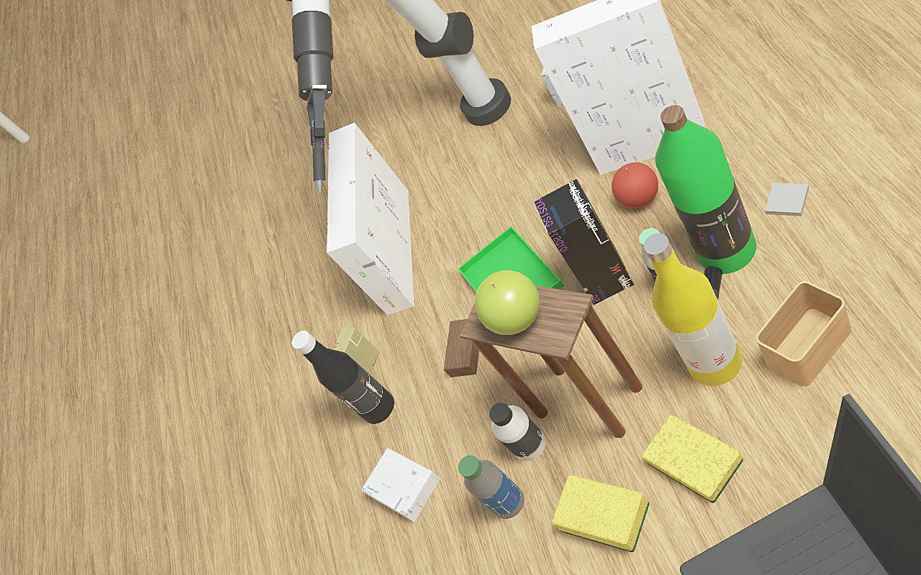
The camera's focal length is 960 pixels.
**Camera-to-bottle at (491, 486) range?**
Estimated at 1.29 m.

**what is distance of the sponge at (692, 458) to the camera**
1.26 m or so.

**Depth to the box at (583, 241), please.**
It's roughly 1.37 m from the lens.

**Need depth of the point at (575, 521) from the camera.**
The depth is 1.27 m.

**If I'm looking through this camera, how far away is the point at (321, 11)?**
About 1.42 m.

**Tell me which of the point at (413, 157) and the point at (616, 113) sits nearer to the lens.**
Closer: the point at (616, 113)

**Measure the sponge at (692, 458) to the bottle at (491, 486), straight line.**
Approximately 0.27 m.

